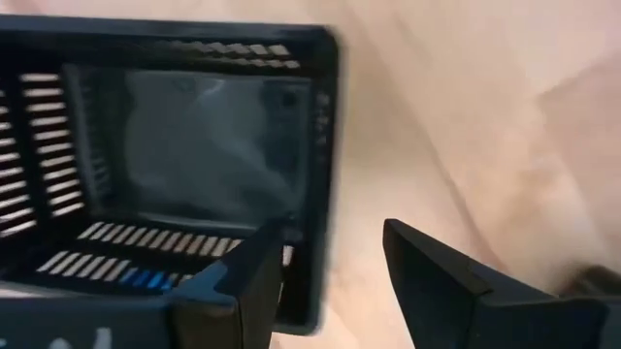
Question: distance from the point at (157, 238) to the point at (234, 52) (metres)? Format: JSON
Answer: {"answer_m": 0.110}

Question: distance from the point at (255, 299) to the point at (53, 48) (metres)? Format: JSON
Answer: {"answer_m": 0.134}

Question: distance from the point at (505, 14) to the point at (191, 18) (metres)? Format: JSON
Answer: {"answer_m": 0.136}

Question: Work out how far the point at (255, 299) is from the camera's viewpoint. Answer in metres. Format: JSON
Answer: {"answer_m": 0.070}

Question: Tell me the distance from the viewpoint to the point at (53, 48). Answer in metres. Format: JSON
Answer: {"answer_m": 0.128}

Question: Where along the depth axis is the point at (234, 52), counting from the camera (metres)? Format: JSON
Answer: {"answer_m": 0.116}

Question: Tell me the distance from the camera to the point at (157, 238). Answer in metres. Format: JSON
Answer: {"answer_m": 0.170}

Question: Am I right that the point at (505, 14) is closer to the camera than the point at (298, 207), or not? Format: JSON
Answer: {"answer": true}

